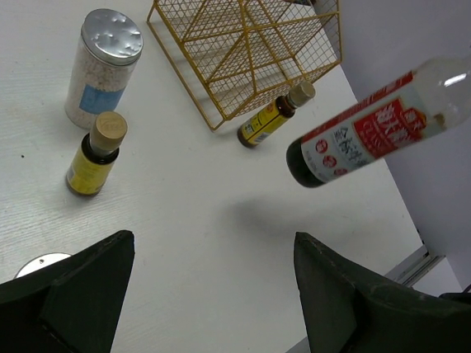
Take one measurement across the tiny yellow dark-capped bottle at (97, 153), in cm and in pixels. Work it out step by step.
True size ≈ 3.4 cm
Edge pixels: (81, 145), (114, 161)
Apparent size = √((114 - 81)² + (161 - 145)²) = 37 px
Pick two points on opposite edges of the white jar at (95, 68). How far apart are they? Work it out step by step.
True size ≈ 5.7 cm
Edge pixels: (74, 64), (130, 76)
Apparent size = √((130 - 74)² + (76 - 64)²) = 57 px
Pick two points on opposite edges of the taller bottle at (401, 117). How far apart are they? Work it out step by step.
True size ≈ 5.8 cm
Edge pixels: (385, 86), (415, 142)
Apparent size = √((415 - 385)² + (142 - 86)²) = 64 px
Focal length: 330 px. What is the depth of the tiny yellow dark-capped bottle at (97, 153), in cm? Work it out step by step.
Distance from the camera = focal length × true size / apparent size = 330 × 3.4 / 37 = 30.3 cm
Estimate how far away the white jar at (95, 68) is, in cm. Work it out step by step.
Distance from the camera = focal length × true size / apparent size = 330 × 5.7 / 57 = 33.0 cm
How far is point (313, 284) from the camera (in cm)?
11.5
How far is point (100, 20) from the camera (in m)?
0.307
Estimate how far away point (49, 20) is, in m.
0.441
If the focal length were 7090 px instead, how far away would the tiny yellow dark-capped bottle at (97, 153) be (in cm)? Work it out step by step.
Distance from the camera = focal length × true size / apparent size = 7090 × 3.4 / 37 = 651.5 cm
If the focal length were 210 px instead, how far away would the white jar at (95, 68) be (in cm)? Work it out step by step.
Distance from the camera = focal length × true size / apparent size = 210 × 5.7 / 57 = 21.0 cm
